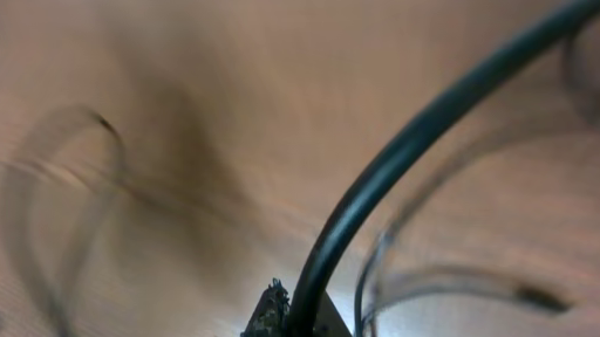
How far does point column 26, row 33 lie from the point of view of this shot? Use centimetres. Looks like 43 cm.
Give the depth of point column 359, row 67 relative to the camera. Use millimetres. Somewhere near 293 mm.
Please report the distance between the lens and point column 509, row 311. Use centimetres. Around 24 cm.
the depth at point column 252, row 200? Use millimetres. It's about 307 mm away.
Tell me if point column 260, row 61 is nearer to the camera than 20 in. Yes.
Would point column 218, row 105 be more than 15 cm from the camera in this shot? Yes.
